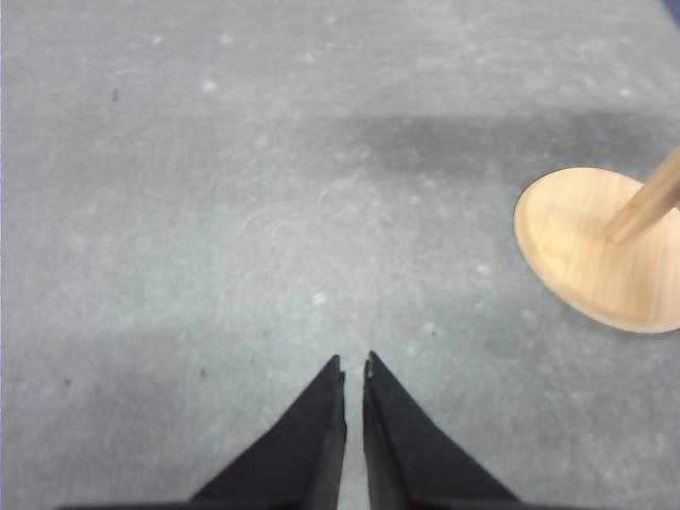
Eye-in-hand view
Point (491, 483) is at a depth of 61mm.
Between point (298, 422) and point (502, 138), the one that comes first in depth is point (298, 422).
In terms of distance to the camera, between point (398, 228) and point (319, 122) the larger belongs to point (319, 122).
From the viewpoint of this photo, point (193, 150) is 391mm away.
Going straight from point (491, 483) to point (412, 282) covers 285mm.
Measured point to point, point (502, 138) and point (193, 150) are 275mm apart.
